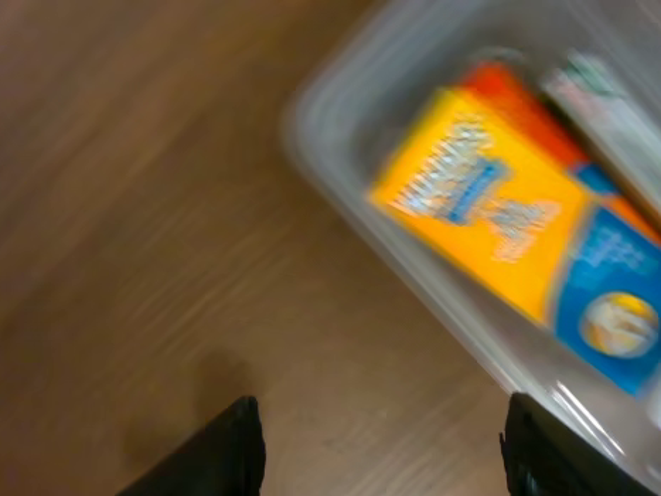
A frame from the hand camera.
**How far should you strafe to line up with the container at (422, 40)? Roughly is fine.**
About 2 centimeters to the right.

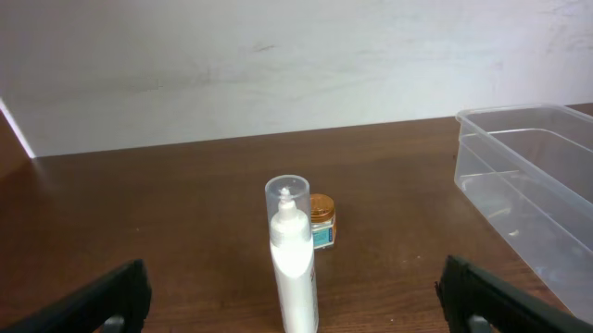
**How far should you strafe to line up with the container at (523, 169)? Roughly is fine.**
About 21 centimeters to the right.

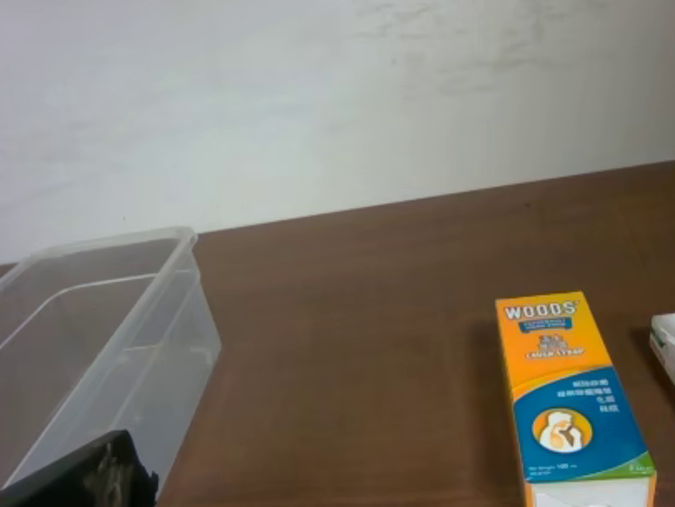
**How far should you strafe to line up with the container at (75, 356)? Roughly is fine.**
About 26 centimeters to the left.

